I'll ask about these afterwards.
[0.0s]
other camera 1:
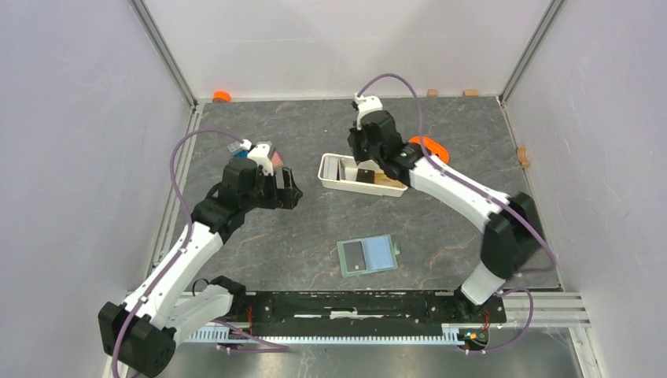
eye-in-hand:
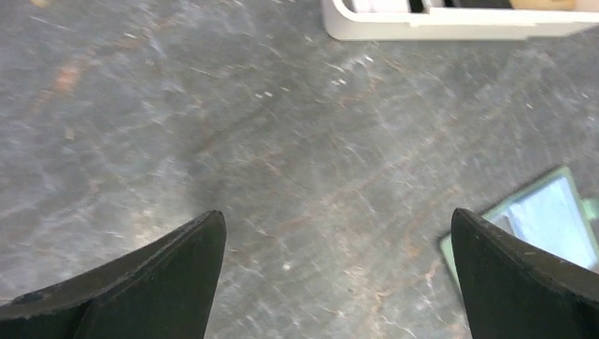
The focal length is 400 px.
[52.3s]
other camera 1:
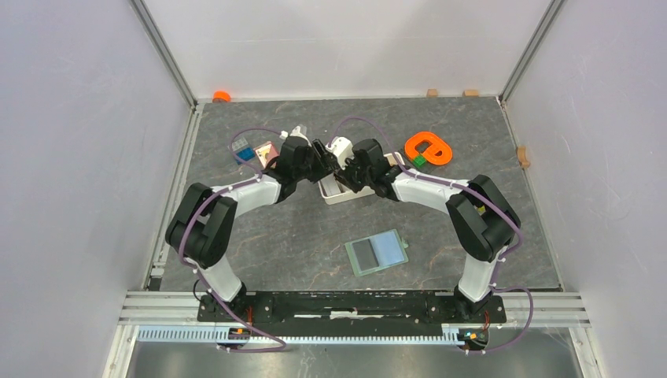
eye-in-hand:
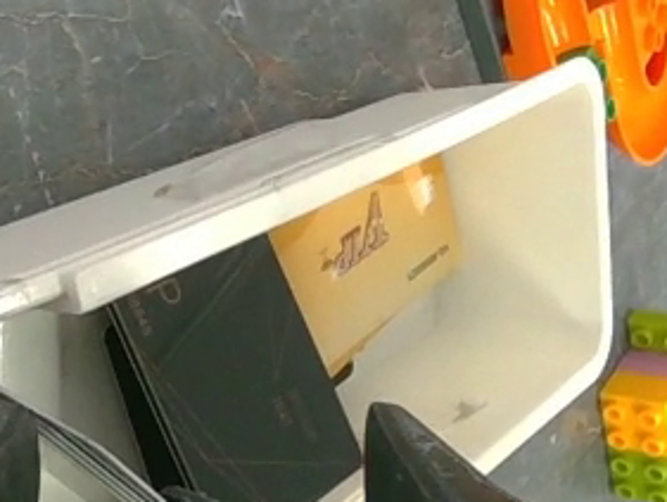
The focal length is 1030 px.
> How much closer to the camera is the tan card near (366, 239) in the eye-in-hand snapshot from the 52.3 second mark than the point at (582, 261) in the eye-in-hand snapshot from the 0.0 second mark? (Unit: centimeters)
5.6
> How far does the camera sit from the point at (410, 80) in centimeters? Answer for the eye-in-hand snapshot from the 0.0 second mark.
33.8
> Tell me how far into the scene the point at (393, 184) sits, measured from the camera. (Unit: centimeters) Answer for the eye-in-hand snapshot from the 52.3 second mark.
31.2
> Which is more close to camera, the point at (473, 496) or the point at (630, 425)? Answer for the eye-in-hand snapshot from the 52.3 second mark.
point at (473, 496)
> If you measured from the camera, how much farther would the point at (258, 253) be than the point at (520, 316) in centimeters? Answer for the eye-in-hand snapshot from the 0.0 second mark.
22.0
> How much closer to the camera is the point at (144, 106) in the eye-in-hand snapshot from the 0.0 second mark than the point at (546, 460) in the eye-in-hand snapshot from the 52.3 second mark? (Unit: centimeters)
16.1
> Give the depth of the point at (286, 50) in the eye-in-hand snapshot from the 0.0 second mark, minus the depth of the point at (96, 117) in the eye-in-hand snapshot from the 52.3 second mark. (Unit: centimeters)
7.6
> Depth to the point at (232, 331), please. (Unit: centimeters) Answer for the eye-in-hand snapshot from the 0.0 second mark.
30.1
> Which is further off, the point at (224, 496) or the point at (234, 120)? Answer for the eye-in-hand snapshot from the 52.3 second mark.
point at (234, 120)
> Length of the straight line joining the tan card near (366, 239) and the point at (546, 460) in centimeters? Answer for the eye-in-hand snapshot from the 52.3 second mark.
19.6
